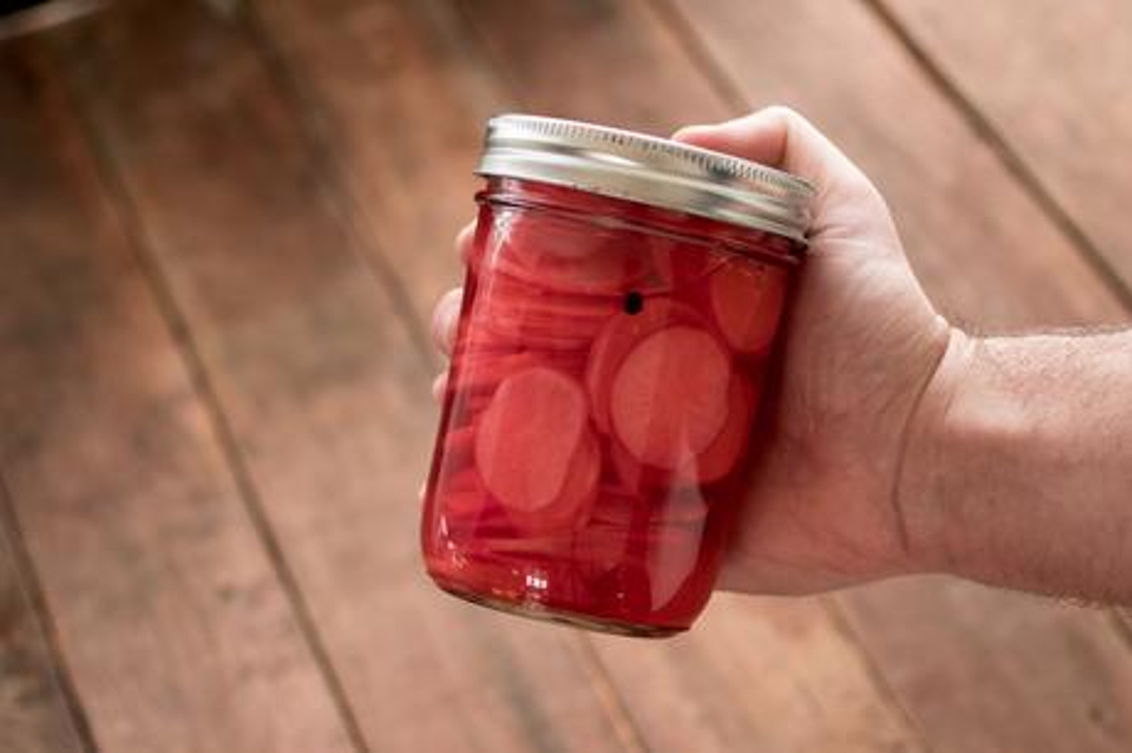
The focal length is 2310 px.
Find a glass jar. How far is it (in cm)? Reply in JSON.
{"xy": [609, 372], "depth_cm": 59.2}
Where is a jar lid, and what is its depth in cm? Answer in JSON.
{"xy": [648, 173], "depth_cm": 58.9}
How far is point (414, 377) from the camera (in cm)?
85.7
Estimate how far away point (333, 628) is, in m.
0.803
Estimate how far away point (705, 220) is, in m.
0.593
